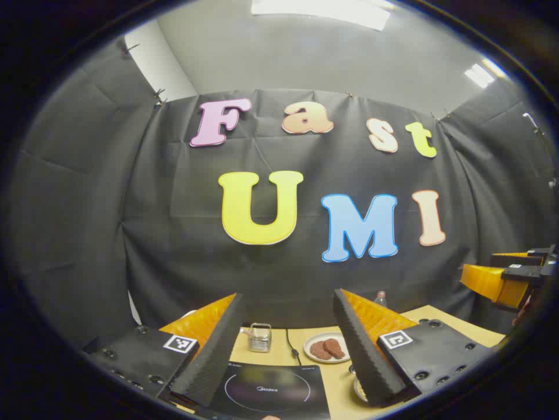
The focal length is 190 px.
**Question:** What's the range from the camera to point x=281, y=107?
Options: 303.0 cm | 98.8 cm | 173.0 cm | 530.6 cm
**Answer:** 98.8 cm

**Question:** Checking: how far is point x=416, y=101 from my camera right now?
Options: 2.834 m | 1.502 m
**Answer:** 1.502 m

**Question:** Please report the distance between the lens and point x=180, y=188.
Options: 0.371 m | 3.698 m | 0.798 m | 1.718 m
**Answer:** 0.798 m

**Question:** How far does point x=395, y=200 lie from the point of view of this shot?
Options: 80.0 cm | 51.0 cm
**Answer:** 80.0 cm

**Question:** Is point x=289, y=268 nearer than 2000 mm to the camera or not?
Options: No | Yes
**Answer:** Yes

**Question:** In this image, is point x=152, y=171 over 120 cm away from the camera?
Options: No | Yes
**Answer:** No

